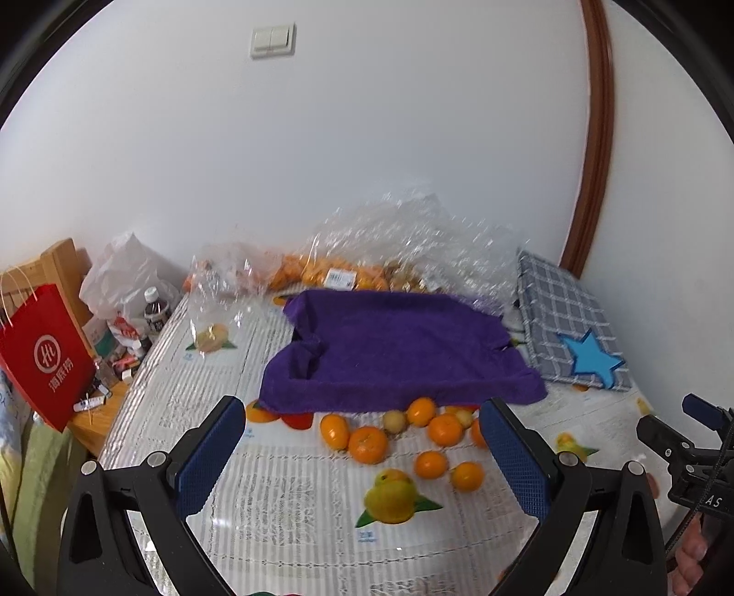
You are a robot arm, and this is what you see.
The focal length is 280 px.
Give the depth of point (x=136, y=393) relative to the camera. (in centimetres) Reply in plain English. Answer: The distance from the camera to point (x=136, y=393) is 29.7 cm.
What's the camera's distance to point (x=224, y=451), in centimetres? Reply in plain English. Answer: Point (x=224, y=451) appears at a camera distance of 8.6 cm.
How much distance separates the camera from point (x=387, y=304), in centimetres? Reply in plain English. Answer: The distance from the camera to point (x=387, y=304) is 48.6 cm.
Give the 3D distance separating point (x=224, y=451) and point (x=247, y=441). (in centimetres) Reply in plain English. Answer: The segment joining point (x=224, y=451) and point (x=247, y=441) has a length of 22.2 cm.
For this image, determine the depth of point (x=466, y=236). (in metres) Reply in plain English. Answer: Seen from the camera, point (x=466, y=236) lies at a depth of 0.491 m.
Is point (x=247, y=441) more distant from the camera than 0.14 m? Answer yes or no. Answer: Yes
